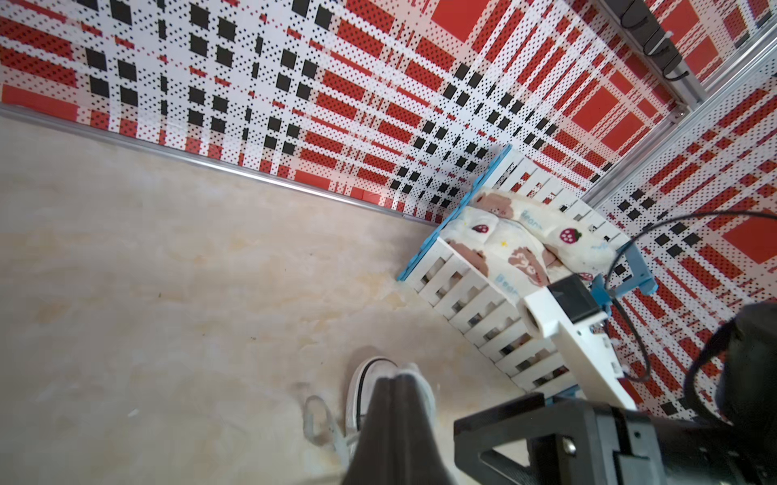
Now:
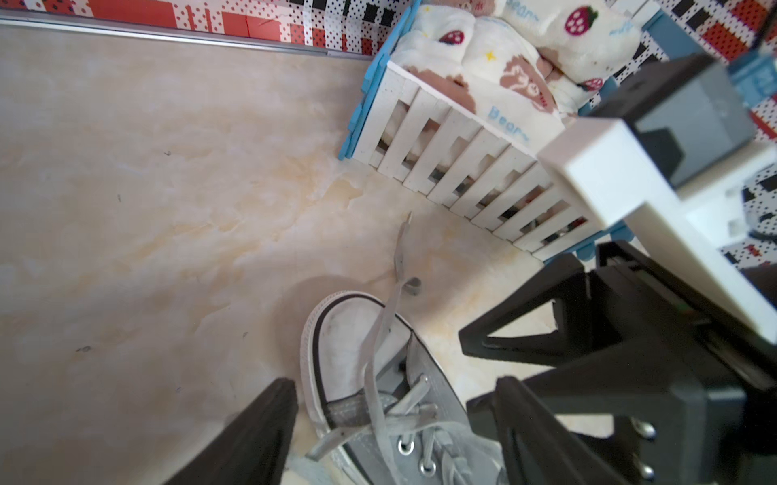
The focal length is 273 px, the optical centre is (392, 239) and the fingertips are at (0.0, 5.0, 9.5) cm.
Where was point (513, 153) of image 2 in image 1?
[508, 306]
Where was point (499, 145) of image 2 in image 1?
[499, 298]
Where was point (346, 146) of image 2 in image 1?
[402, 274]
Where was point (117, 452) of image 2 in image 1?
[252, 396]
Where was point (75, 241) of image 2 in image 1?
[263, 285]
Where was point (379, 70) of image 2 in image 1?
[432, 240]
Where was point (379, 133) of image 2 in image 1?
[424, 272]
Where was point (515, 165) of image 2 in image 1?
[510, 314]
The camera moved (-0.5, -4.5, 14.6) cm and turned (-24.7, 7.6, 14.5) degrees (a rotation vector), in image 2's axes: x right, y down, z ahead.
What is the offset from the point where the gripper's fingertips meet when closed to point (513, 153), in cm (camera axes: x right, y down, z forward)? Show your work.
In image 1: (508, 306)
Lens distortion: small
With the camera's turn undone = (508, 306) rotated by (24.7, -7.6, -14.5) degrees = (466, 161)
Shift in x = 466 - 513 = -47 px
Pixels from centre = 466 - 392 = 74 px
Depth = (focal length · move right - pixels from centre · move ahead) / shift = (273 · (-0.5) - 74 · 14.6) / (-47) = (-136.5 - 1080.4) / (-47) = -1216.9 / (-47) = 25.9 cm
Right of the camera ≈ 11.5 cm
Down from the camera ≈ -7.7 cm
From the fingertips = (right, down, depth) - fingertips = (11.5, -7.7, 25.9) - (0.0, 5.0, 9.5) = (11.5, -12.7, 16.4) cm
Between the fingers? no
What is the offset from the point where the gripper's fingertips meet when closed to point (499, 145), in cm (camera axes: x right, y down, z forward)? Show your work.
In image 1: (499, 298)
Lens distortion: small
With the camera's turn undone = (499, 298) rotated by (24.7, -7.6, -14.5) degrees = (457, 156)
Shift in x = 457 - 499 = -42 px
Pixels from centre = 457 - 392 = 65 px
Depth = (focal length · move right - pixels from centre · move ahead) / shift = (273 · (-0.5) - 65 · 14.6) / (-42) = (-136.5 - 949) / (-42) = -1085.5 / (-42) = 25.8 cm
Right of the camera ≈ 10.1 cm
Down from the camera ≈ -8.3 cm
From the fingertips = (right, down, depth) - fingertips = (10.1, -8.3, 25.8) - (0.0, 5.0, 9.5) = (10.1, -13.3, 16.3) cm
Between the fingers? no
